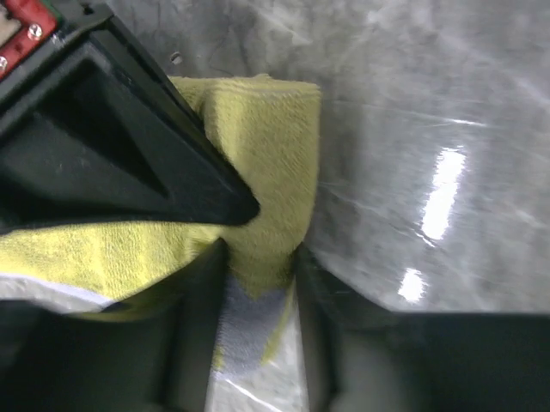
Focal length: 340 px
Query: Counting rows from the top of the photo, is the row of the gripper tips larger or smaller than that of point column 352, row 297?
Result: smaller
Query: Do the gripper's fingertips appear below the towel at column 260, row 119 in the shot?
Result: yes
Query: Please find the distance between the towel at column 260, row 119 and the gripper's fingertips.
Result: about 60 millimetres
